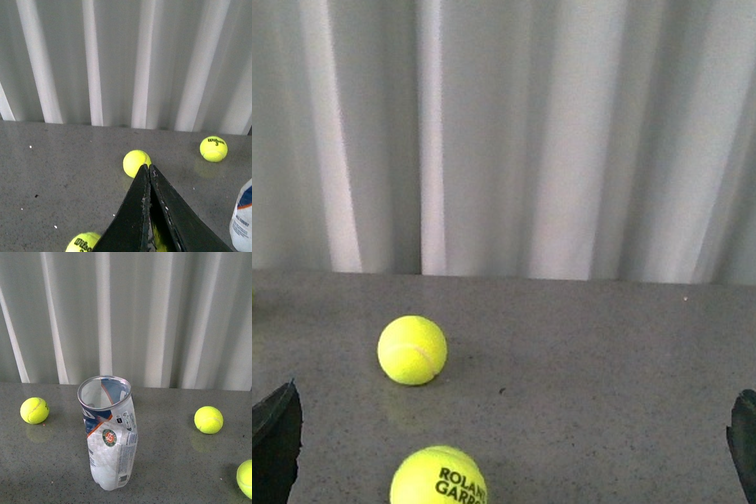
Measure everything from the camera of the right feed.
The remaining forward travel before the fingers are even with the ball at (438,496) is fourteen centimetres.
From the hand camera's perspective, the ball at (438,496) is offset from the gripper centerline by twenty-one centimetres down.
